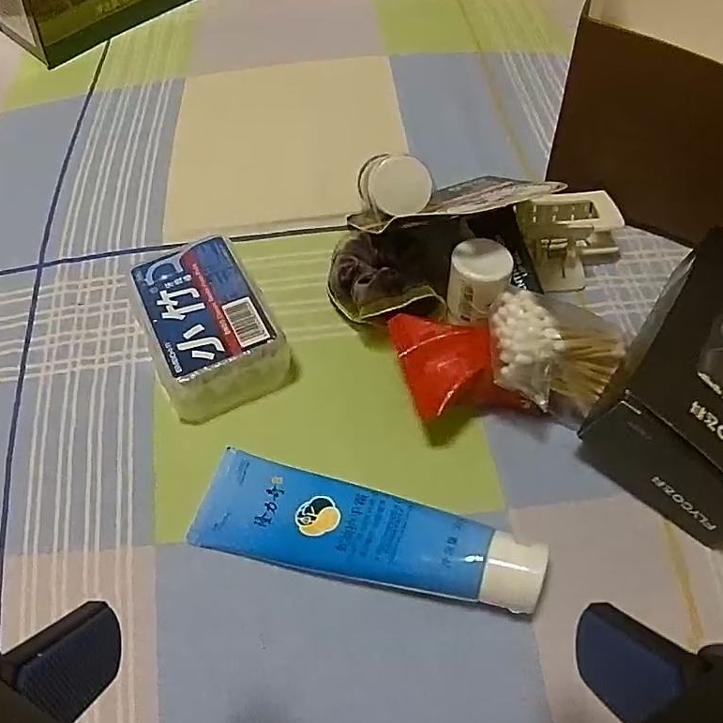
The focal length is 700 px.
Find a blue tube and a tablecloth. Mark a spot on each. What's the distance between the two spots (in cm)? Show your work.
Blue tube: pixel (363, 534), depth ~ 26.2 cm
Tablecloth: pixel (269, 125), depth ~ 41.4 cm
Offset across the image ~ 24.3 cm
Depth offset = 41.4 - 26.2 = 15.2 cm
Straight-line distance = sqrt(offset across the image**2 + depth offset**2) = sqrt(24.3**2 + 15.2**2) = 28.7 cm
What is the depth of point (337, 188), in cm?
38.3
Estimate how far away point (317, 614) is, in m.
0.27
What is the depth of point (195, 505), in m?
0.30
